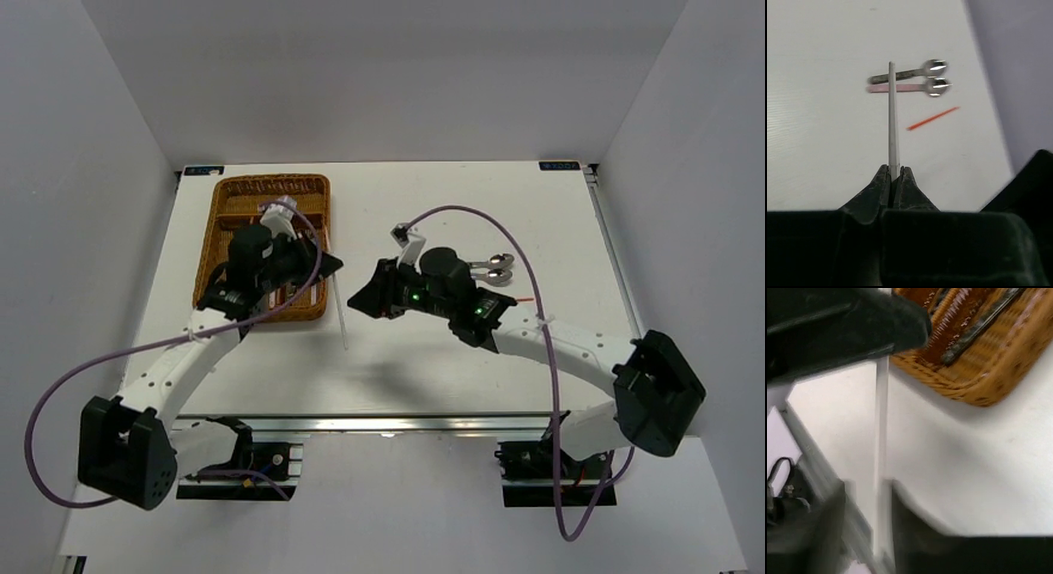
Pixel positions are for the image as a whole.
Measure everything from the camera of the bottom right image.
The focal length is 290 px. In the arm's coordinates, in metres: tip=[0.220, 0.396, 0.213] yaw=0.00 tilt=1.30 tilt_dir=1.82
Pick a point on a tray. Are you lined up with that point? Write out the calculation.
Tray: pixel (1013, 368)
Spot straight below the gripper: (1004, 517)
Error right in the picture ≈ 0.040 m
Error up in the picture ≈ 0.133 m
Picture right, in the arm's axes = (cos(yaw), sin(yaw)) = (cos(0.00), sin(0.00)) = (1.000, 0.000)
Picture up, in the arm's axes = (-sin(yaw), cos(yaw)) = (0.000, 1.000)
Move = error right · picture right + error up · picture up = 0.040 · (1.000, 0.000) + 0.133 · (0.000, 1.000) = (0.040, 0.133) m
New position = tip + move = (0.220, 0.396) + (0.040, 0.133) = (0.260, 0.529) m
Distance to move = √(0.040² + 0.133²) = 0.139 m
Lined up (within 0.02 m)? 0.139 ≥ 0.02, so no
